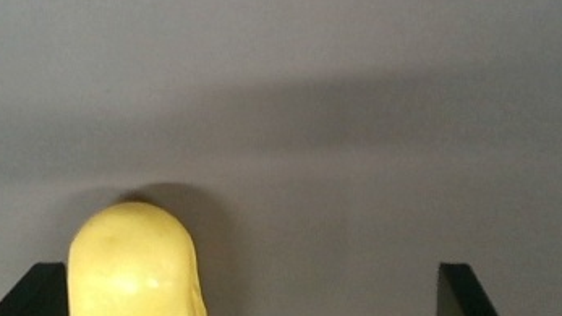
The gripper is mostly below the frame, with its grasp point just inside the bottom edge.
If we only count the gripper's forward direction, how far is the potato at pixel (140, 303) from the fingertips in cm? Use a full sentence. The fingertips would draw level with the potato at pixel (140, 303) after a forward move of 7 centimeters.
Camera view: the potato at pixel (140, 303) left or right of the gripper? Use a full sentence. In this image, the potato at pixel (140, 303) sits on the gripper's left.
